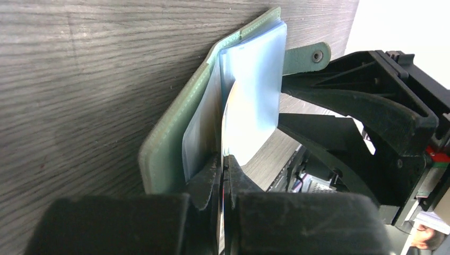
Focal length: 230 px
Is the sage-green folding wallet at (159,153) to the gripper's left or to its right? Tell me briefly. Left, that's it.
